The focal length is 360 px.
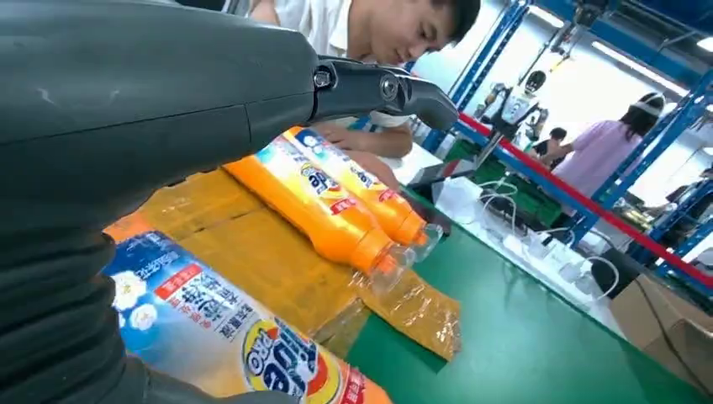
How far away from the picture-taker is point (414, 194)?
31.77 inches

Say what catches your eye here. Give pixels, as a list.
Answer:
- bottle label (210, 337)

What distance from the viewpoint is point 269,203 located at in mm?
401

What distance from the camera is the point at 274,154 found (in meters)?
0.398
